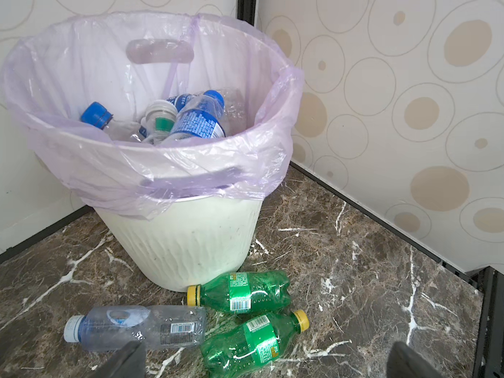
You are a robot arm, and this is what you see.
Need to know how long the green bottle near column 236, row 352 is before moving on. roughly 15.7cm
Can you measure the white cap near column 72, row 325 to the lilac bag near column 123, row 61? roughly 33.9cm
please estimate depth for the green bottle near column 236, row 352 roughly 32.5cm
